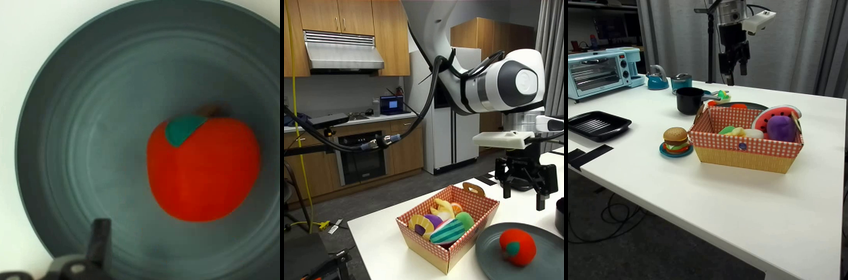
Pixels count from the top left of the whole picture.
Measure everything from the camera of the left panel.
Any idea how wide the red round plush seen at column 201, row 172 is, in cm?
8.1 centimeters
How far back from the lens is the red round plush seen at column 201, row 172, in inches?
9.6 inches
